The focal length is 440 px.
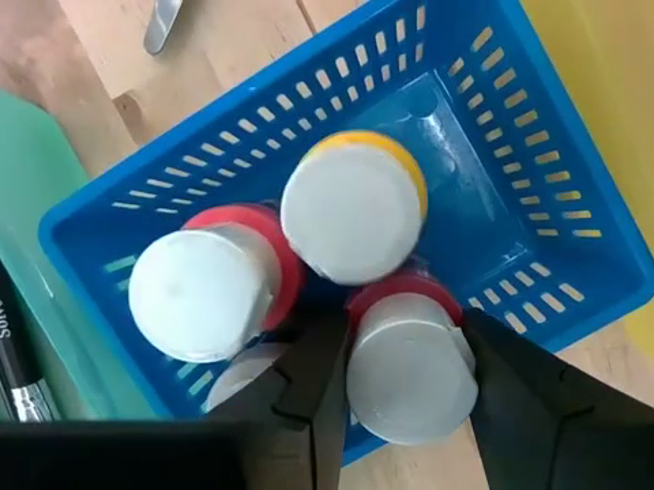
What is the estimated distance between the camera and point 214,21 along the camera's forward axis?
18.1cm

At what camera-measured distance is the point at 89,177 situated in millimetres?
196

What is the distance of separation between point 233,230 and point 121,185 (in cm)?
6.1

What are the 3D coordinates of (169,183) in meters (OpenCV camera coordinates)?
(-0.052, -0.021, 0.152)

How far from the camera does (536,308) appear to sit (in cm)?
14.4

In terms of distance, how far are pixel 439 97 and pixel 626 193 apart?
3.40 inches

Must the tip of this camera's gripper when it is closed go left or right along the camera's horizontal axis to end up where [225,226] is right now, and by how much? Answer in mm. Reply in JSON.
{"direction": "left", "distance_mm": 41}

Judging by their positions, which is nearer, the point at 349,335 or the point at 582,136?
the point at 349,335

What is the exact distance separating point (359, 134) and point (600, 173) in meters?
0.070

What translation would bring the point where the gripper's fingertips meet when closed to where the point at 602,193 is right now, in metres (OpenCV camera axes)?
(0.057, -0.035, 0.009)

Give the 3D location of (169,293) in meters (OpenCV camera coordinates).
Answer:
(-0.030, 0.009, 0.088)

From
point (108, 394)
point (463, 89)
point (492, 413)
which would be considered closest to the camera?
point (492, 413)

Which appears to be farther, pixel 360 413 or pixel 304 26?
pixel 304 26

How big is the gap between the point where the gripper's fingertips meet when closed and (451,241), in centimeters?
8.1

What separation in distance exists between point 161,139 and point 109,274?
5.0cm

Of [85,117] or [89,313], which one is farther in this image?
[85,117]

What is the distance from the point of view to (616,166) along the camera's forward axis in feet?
0.554

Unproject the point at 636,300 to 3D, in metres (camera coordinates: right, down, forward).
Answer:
(0.090, 0.016, 0.120)

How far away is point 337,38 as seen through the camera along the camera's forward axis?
12.2 centimetres

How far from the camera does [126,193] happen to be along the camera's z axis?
0.143 m

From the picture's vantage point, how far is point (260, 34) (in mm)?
180

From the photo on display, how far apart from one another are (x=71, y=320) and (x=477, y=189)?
0.150 m

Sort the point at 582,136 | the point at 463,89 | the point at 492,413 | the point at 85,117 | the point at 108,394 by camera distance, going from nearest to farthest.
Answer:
the point at 492,413, the point at 582,136, the point at 108,394, the point at 463,89, the point at 85,117

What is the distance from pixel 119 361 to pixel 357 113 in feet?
0.405

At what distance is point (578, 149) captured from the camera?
4.61 inches

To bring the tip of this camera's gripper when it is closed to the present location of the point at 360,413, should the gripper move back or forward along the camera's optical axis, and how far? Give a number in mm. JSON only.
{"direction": "back", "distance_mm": 21}

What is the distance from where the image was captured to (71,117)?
193 millimetres
